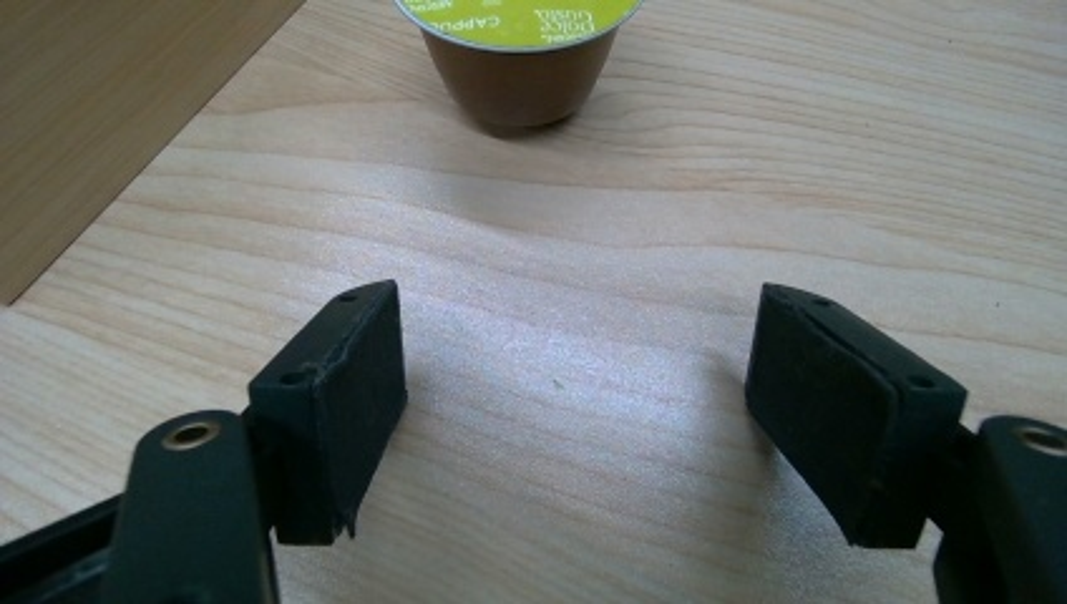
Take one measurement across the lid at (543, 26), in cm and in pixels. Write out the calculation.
Physical size ≈ 3.6 cm
Endpoints: (421, 26), (615, 26)
Apparent size = 615 - 421 = 194 px
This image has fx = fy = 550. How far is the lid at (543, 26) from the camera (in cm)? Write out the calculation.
Depth = focal length × physical size / apparent size = 550 × 3.6 / 194 = 10.2 cm
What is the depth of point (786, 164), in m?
0.133
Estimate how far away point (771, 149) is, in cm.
13.5
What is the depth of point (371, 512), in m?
0.095
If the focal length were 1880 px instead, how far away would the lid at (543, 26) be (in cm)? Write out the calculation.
Depth = focal length × physical size / apparent size = 1880 × 3.6 / 194 = 34.9 cm
